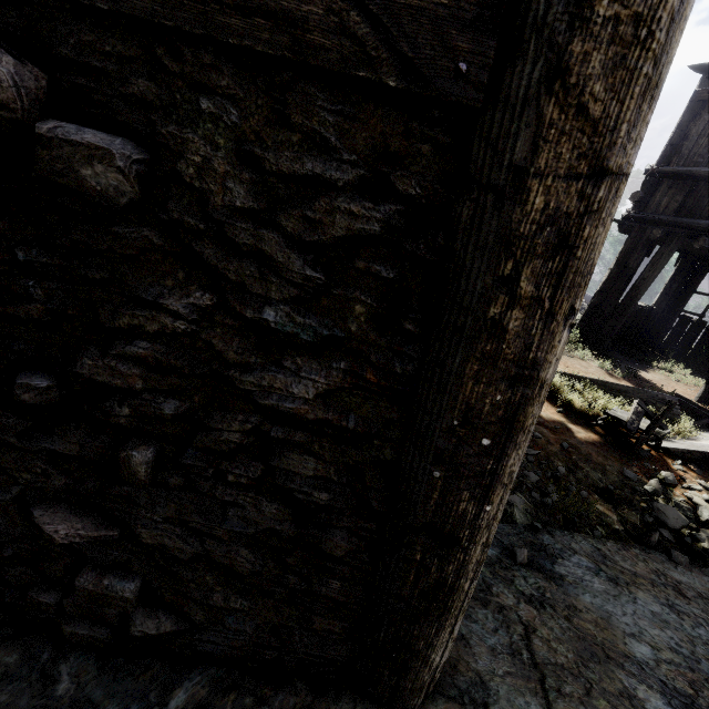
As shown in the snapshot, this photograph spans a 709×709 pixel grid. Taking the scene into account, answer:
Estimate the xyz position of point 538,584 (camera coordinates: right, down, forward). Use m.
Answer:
(1.35, 1.68, 2.59)

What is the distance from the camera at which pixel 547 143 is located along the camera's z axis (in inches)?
36.7

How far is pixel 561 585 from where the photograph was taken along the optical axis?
2613mm

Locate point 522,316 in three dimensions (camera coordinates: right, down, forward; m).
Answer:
(0.51, -0.12, 1.07)

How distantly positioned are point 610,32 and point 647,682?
315 cm

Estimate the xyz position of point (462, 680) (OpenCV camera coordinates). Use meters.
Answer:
(0.58, 1.75, 1.90)

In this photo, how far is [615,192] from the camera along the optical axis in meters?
1.00

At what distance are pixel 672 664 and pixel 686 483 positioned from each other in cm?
255

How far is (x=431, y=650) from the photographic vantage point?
1.58 metres

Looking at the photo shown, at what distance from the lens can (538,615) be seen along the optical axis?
7.72ft

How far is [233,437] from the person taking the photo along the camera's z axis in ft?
4.54

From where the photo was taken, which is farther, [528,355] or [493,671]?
[493,671]

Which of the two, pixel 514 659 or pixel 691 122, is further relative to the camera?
pixel 691 122

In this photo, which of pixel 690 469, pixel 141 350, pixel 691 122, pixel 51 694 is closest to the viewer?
pixel 141 350

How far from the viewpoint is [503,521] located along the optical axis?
124 inches

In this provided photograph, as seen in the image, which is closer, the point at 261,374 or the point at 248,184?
the point at 248,184

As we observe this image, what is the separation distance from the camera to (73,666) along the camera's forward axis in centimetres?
170

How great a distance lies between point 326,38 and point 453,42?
334 millimetres

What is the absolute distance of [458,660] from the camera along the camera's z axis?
199 cm

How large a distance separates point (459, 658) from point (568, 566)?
54.1 inches

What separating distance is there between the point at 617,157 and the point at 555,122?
0.19m

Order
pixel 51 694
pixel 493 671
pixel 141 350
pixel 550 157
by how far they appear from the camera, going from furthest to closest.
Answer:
pixel 493 671 > pixel 51 694 > pixel 141 350 > pixel 550 157

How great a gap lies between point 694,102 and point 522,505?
8690mm
